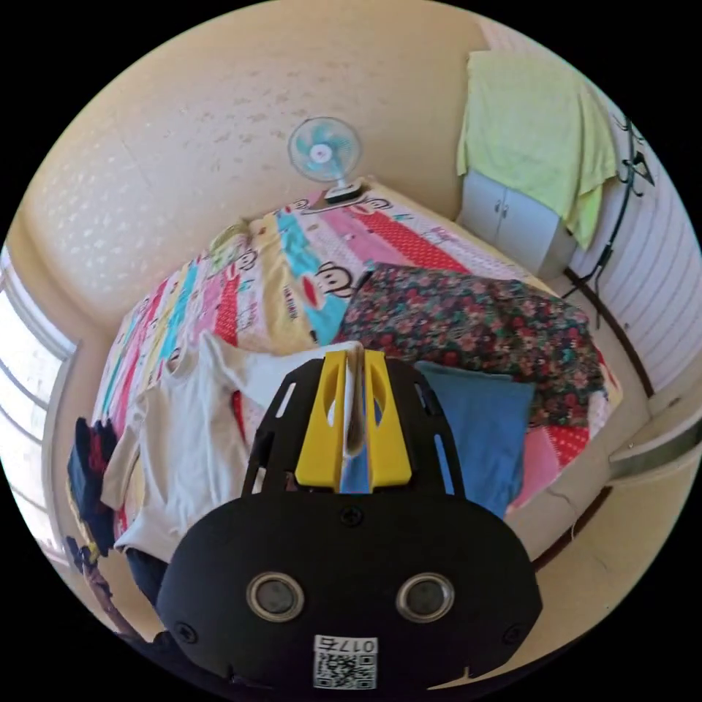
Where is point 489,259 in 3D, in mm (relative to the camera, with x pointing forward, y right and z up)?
(424, 357, 259)

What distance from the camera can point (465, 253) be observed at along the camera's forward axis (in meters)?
0.457

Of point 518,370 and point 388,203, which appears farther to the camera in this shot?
point 388,203

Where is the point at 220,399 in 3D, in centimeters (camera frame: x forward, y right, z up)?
(39.6, -29.2, -8.9)

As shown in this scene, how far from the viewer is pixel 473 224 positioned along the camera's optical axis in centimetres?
122.8

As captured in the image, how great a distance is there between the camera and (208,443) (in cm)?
35.7

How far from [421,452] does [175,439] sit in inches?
24.47

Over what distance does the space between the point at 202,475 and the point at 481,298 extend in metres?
0.682

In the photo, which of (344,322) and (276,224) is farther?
(276,224)

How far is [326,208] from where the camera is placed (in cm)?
82.3

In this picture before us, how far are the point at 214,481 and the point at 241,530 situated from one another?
1.403 feet

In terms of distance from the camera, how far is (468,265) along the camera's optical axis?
43.4cm

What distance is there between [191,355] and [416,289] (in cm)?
64.6

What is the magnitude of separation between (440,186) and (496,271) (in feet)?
4.184

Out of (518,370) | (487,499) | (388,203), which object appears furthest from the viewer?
(388,203)

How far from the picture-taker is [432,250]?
495 mm

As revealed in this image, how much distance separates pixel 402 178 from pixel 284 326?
1.292 metres

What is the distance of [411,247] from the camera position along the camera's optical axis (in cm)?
52.3

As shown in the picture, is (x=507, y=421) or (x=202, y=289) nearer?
(x=507, y=421)

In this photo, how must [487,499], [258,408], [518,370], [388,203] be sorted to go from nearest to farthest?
[487,499] < [518,370] < [258,408] < [388,203]

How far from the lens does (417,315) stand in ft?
1.231

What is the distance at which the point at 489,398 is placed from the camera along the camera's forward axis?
0.247 meters

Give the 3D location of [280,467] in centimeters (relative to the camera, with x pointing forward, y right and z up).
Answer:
(6.1, -2.4, -3.7)
